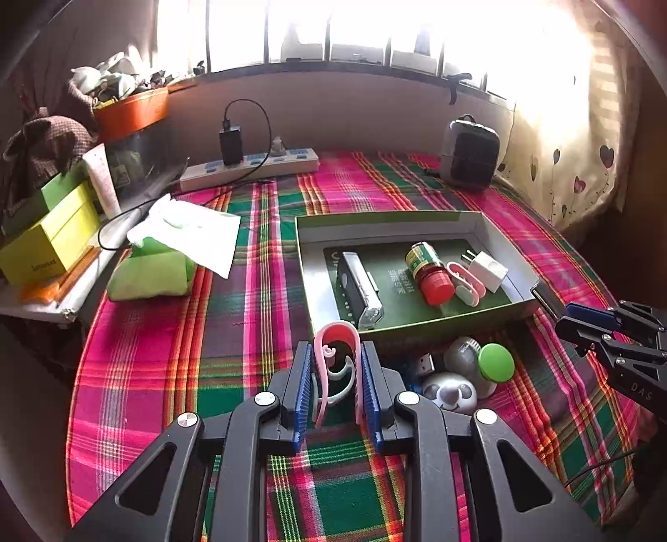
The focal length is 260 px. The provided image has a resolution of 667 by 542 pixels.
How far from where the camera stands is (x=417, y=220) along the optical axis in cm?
28.6

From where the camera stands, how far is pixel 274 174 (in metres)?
0.422

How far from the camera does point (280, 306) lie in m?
0.222

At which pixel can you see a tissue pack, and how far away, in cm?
[150,271], 19.2 cm

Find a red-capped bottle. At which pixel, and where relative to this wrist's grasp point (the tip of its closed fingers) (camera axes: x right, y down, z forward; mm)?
[430, 271], offset (87, -45, 87)

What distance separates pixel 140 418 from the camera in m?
0.137

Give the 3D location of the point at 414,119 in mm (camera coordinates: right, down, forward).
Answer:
(202, -406, 521)

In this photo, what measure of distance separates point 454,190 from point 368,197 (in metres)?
0.192

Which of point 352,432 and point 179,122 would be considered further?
point 179,122

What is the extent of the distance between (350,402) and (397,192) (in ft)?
1.104

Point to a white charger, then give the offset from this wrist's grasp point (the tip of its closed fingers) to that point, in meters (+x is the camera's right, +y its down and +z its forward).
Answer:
(490, 269), offset (0.167, -0.049, 0.104)

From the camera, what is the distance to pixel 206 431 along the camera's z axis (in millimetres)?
63

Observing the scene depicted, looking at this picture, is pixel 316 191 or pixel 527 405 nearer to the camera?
pixel 527 405

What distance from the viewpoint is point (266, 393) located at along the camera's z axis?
8.0cm

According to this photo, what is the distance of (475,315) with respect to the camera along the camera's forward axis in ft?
0.587

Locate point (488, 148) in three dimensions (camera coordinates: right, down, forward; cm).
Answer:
(29.3, -25.5, 37.0)

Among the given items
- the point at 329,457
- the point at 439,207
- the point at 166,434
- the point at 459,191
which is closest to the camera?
the point at 166,434

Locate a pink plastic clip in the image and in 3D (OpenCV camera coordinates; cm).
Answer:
(334, 329), at (0.1, 2.2, 12.1)

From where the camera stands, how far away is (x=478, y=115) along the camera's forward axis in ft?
1.655

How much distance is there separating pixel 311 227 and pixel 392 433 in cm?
23.1

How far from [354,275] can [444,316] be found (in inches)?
3.63

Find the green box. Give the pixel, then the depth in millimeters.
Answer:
[375,219], 277 millimeters
